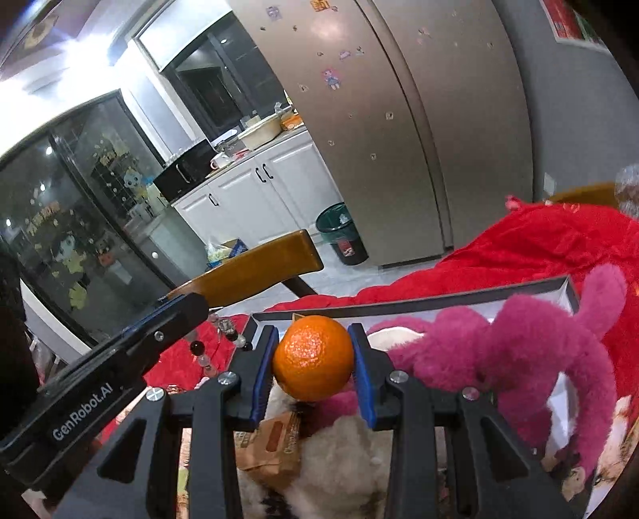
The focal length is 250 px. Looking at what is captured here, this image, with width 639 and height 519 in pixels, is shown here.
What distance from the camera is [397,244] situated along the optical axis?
3.725ft

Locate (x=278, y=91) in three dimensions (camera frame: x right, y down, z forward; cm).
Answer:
(-23.7, -122.3, 137.7)

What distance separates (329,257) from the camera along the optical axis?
1587 mm

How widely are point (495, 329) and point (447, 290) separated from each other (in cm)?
15.4

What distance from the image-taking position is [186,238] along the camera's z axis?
199.2 cm

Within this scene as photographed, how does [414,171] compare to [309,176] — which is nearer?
[414,171]

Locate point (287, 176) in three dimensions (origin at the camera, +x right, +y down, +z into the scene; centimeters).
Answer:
(-15.5, -54.9, 140.8)

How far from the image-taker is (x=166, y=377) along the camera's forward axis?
0.309m

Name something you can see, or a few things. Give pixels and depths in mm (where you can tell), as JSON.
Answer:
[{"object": "shaggy magenta plush toy", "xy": [530, 352]}, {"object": "torn brown cardboard packet", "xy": [276, 442], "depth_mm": 97}, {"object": "pale floor", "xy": [326, 271]}]

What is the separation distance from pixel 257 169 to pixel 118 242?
3.774 feet

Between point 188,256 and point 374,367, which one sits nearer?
point 374,367

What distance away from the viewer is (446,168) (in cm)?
79.7

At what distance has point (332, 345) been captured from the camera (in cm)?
9.3

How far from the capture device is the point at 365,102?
70.1 centimetres

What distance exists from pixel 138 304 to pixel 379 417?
1952 mm

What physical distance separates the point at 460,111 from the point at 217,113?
175.3 cm

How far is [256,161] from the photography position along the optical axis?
4.483 ft

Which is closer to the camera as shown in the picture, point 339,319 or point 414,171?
point 339,319
